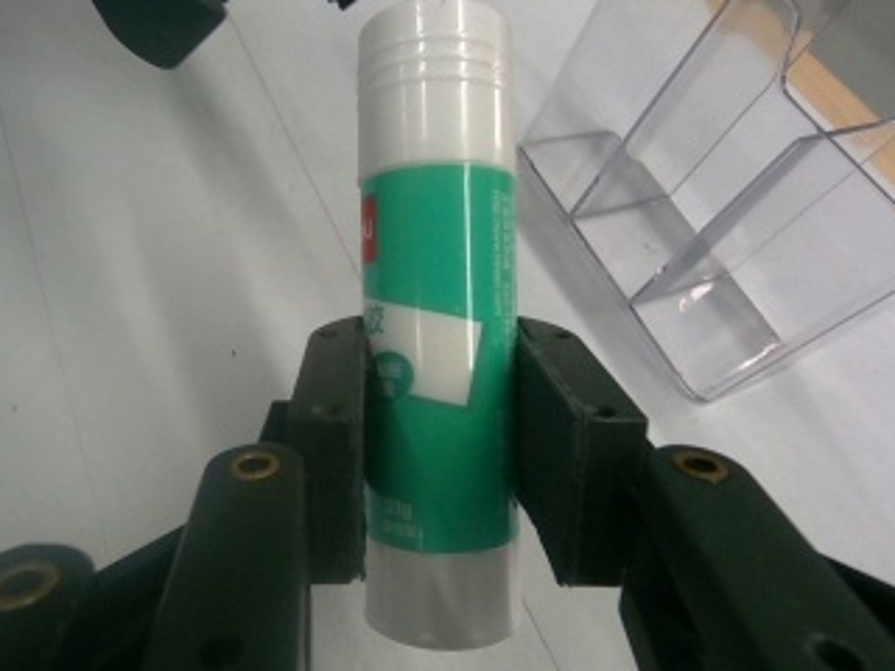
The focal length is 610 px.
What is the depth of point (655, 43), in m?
0.185
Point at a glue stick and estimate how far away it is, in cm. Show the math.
Location: (432, 68)
Edge pixels: (367, 325), (515, 323)
Span in the image = sqrt((515 - 367)^2 + (325 - 323)^2) = 148 px
True span: about 2.3 cm
Depth = focal length * true span / span in the image = 610 * 2.3 / 148 = 9.5 cm
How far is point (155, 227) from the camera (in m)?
0.191
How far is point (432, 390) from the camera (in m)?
0.090
